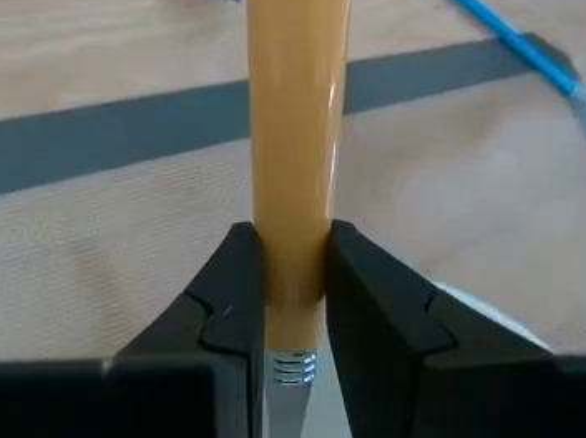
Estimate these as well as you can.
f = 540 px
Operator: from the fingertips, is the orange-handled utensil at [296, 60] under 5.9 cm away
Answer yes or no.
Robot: Yes
